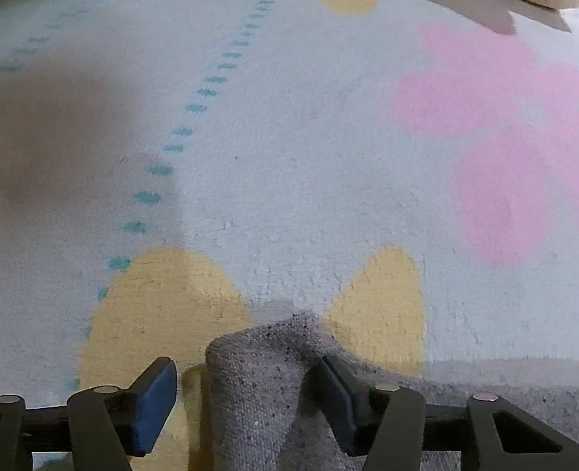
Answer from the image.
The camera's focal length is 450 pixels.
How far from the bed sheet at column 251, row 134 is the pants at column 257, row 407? 14.7 cm
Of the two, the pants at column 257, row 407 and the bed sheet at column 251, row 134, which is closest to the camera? the pants
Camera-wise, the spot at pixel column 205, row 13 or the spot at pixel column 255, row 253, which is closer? the spot at pixel column 255, row 253
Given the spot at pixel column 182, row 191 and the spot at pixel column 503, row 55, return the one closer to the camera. the spot at pixel column 182, row 191
